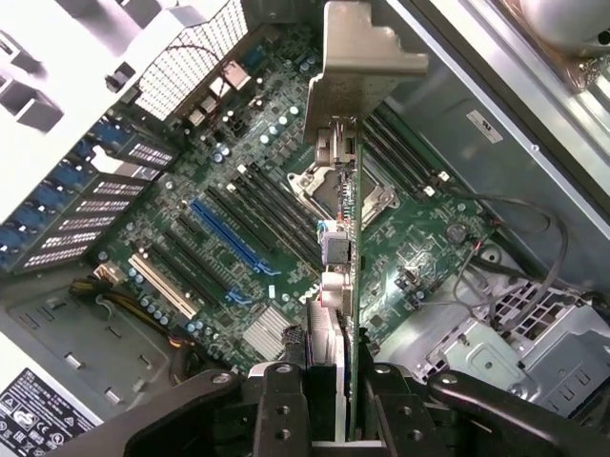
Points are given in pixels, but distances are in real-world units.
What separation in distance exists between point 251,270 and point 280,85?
0.626 ft

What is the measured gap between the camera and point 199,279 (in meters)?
0.388

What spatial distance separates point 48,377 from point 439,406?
0.847ft

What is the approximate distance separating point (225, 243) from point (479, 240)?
0.854 feet

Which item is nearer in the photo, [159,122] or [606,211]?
[606,211]

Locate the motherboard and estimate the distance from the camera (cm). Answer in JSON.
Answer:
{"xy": [420, 247], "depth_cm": 39.1}

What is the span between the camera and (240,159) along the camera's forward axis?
37.9cm

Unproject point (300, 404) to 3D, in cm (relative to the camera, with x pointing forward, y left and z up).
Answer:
(8.7, 0.1, -4.0)

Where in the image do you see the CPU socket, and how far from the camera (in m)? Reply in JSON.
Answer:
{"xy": [325, 190], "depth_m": 0.382}

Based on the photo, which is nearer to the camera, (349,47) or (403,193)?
(349,47)

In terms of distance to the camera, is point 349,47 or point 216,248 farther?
point 216,248

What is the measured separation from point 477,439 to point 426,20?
232 millimetres

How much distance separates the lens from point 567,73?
0.402 meters

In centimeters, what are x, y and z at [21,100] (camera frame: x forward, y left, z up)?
(35.9, 27.4, 12.9)

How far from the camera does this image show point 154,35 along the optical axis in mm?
226

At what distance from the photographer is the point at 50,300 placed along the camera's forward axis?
0.303 m

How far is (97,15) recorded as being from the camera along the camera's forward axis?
0.381 metres

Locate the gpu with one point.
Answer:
(345, 267)

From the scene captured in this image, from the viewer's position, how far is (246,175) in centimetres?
37.0

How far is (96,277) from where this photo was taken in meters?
0.375
